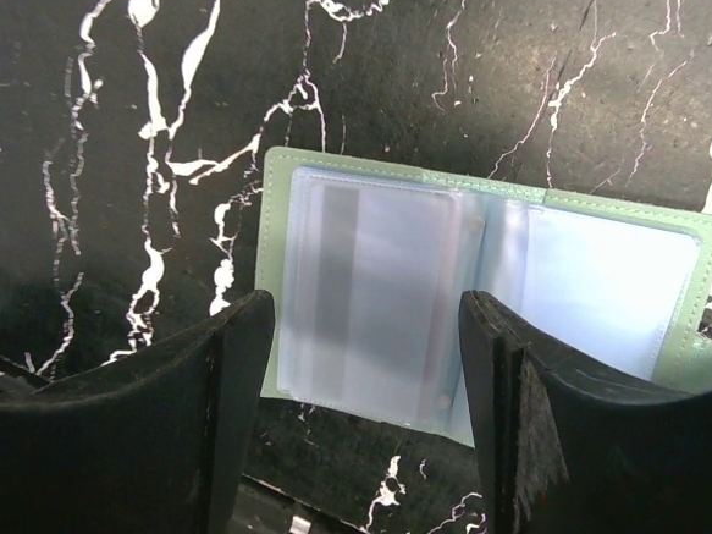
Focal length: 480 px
The axial distance from the jaws to the card holder at (x=379, y=290) is 1 in.
